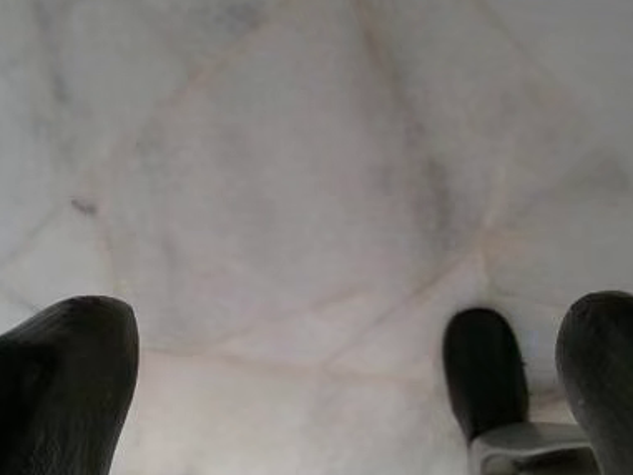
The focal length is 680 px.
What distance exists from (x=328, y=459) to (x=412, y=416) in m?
0.095

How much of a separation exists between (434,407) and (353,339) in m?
0.102

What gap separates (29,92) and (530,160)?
0.536 meters

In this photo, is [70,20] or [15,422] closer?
[15,422]

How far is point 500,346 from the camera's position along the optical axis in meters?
0.627

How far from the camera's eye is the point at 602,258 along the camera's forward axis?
63.8 centimetres

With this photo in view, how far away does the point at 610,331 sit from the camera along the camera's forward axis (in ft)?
0.292

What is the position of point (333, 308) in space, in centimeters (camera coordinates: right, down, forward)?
(1.6, 7.1, 67.4)

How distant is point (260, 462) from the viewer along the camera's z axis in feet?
2.215

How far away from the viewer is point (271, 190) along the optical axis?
69.3 cm

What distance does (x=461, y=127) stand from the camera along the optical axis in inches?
26.21

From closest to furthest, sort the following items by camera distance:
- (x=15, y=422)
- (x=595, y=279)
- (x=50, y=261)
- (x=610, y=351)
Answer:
(x=15, y=422)
(x=610, y=351)
(x=595, y=279)
(x=50, y=261)

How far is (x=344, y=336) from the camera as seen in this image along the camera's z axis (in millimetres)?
670

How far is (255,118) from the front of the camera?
700mm

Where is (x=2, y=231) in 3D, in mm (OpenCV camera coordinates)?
(-347, -6, 746)

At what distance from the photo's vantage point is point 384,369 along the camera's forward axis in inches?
26.03

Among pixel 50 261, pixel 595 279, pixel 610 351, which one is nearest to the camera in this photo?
pixel 610 351

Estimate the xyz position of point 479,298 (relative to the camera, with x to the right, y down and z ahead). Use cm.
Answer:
(15.6, 5.9, 65.2)

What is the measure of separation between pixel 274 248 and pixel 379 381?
168mm

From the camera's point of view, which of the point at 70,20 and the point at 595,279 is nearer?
the point at 595,279

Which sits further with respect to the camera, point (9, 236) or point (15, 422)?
point (9, 236)

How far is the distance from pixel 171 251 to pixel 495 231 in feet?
1.071

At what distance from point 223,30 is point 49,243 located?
0.294 m
